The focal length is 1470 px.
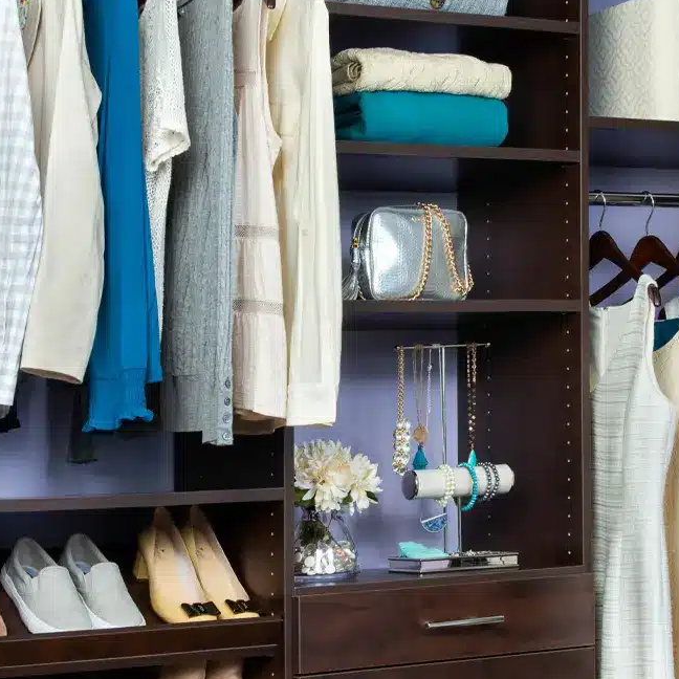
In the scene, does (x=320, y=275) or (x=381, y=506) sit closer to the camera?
(x=320, y=275)

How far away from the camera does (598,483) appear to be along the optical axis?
2.78m

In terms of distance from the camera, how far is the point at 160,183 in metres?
2.28

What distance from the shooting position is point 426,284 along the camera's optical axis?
266 cm

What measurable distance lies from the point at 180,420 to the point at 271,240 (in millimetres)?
318

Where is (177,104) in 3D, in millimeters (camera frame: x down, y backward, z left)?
(-354, -2250, 244)

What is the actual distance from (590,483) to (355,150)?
0.75 m

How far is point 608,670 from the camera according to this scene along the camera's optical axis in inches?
105

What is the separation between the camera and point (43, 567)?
2.41 meters

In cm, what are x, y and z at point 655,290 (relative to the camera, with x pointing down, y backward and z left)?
(-9, -275, -59)

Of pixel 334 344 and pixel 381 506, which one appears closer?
pixel 334 344

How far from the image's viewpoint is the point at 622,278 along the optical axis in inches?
118

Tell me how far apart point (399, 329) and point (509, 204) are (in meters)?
0.34

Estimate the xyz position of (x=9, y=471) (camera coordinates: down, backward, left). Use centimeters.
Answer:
(24, -266, 60)

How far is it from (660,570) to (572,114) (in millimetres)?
856

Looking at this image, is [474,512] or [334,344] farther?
[474,512]

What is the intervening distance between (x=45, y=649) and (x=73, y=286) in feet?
1.82

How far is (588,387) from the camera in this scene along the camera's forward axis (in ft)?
8.90

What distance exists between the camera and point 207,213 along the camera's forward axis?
7.48 feet

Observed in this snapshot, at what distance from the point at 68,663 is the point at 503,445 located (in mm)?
1059

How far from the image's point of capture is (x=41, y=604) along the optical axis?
2.31m
